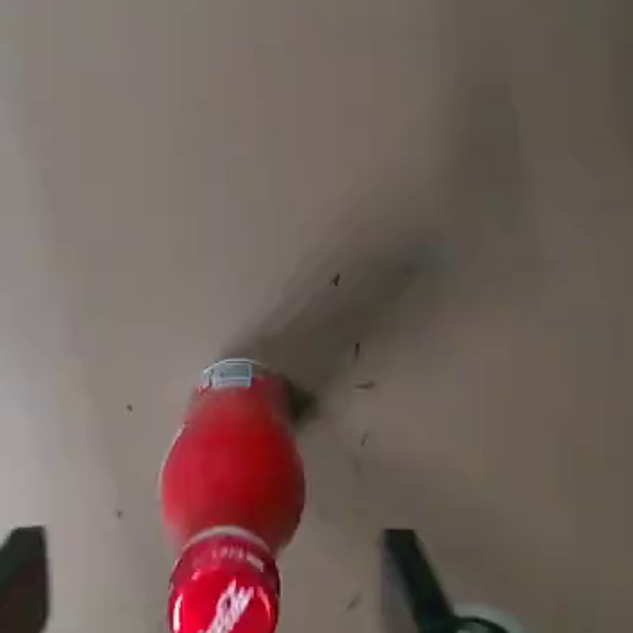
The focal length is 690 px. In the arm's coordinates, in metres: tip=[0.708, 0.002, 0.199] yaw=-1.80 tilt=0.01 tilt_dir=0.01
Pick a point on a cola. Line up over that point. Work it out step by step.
Cola: at (231, 508)
Spot straight below the gripper: (231, 447)
Error right in the picture: about 0.001 m
Error up in the picture: about -0.011 m
Picture right, in the arm's axes = (cos(yaw), sin(yaw)) = (cos(-1.80), sin(-1.80)) = (-0.227, -0.974)
Picture up, in the arm's axes = (-sin(yaw), cos(yaw)) = (0.974, -0.227)
Move = error right * picture right + error up * picture up = 0.001 * (-0.227, -0.974) + (-0.011) * (0.974, -0.227) = (-0.011, 0.002) m
Target = tip + move = (0.708, 0.002) + (-0.011, 0.002) = (0.697, 0.004) m
Distance to move = sqrt((-0.011)^2 + 0.002^2) = 0.011 m
Lined up to begin with (within 0.02 m)? 0.011 < 0.02, so yes
